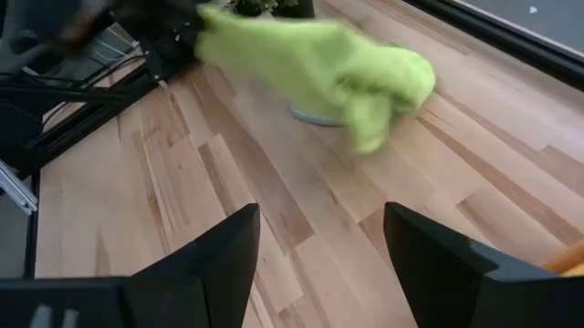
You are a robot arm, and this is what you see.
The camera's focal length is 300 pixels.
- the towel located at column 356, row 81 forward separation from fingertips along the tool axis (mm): 194
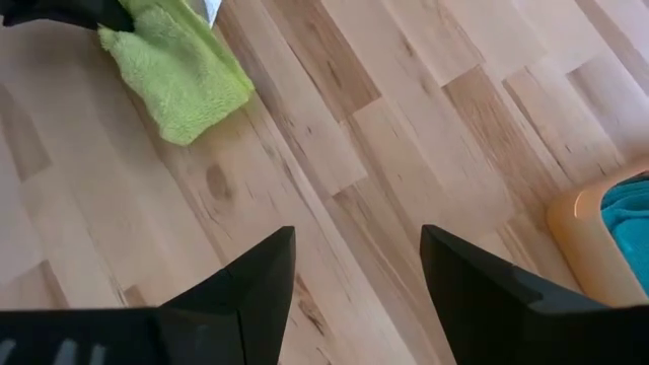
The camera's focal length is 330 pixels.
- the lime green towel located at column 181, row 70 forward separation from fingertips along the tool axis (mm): 174
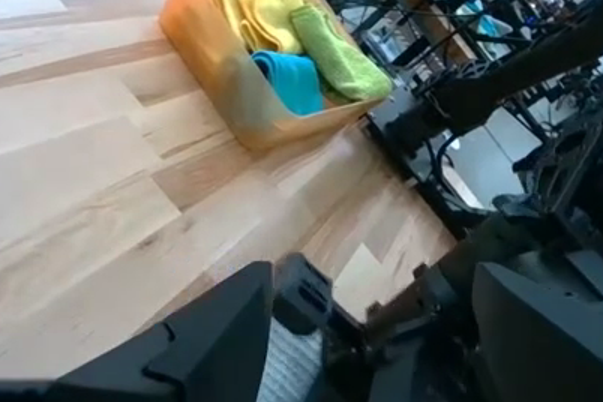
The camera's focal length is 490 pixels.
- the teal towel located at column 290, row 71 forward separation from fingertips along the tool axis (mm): 404
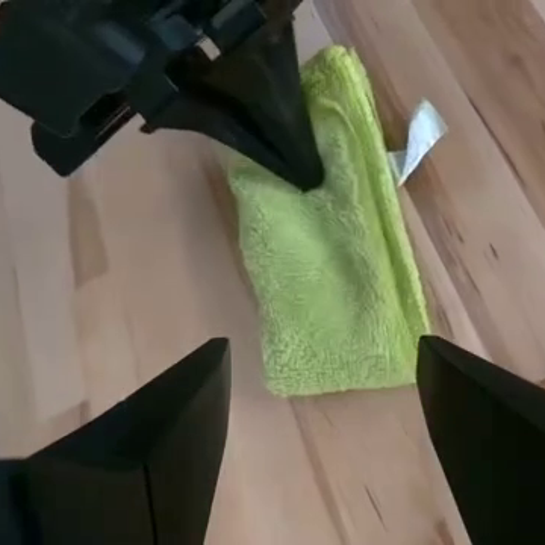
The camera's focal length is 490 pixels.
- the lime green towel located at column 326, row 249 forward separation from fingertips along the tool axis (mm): 118
